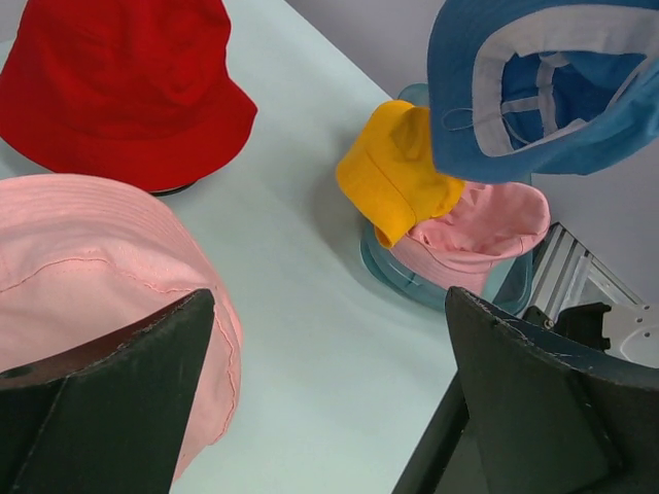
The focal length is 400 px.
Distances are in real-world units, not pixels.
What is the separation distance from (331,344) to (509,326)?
0.397 m

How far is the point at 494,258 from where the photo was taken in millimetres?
512

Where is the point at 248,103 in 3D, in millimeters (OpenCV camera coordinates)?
(-96, -166, 454)

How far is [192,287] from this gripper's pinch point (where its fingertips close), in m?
0.107

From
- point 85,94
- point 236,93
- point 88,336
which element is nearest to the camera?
point 88,336

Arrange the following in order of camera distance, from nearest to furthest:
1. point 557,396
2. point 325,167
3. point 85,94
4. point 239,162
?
point 557,396 < point 85,94 < point 239,162 < point 325,167

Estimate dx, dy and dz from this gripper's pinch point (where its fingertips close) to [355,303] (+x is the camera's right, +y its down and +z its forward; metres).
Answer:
(0.031, 0.051, 0.372)

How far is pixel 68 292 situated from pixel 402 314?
0.428 metres

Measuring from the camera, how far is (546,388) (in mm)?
80

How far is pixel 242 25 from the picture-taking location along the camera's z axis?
66.5 centimetres

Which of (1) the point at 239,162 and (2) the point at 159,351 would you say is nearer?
(2) the point at 159,351

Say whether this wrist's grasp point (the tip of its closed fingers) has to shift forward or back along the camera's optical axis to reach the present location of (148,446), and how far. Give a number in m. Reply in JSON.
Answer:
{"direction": "back", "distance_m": 0.052}

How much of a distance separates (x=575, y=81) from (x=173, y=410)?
331 millimetres

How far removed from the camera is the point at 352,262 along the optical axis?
54.7 cm

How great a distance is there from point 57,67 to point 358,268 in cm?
38.3

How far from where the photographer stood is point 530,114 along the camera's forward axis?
1.047ft

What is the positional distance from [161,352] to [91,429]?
0.099 feet

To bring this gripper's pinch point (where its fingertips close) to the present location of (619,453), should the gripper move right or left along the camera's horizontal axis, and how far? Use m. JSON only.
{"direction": "right", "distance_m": 0.047}

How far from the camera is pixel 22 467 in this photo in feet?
0.203

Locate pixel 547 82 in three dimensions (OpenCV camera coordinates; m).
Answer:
(0.163, -0.128, 0.304)

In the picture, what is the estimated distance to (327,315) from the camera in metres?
0.499

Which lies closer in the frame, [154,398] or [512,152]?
[154,398]

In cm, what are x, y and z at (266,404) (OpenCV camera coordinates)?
(-7.1, 16.5, 42.8)

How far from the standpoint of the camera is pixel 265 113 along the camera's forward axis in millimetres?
601

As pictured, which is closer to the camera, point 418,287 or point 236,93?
point 236,93

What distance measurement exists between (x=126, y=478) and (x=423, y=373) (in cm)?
47.3

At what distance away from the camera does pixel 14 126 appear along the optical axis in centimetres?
34.4
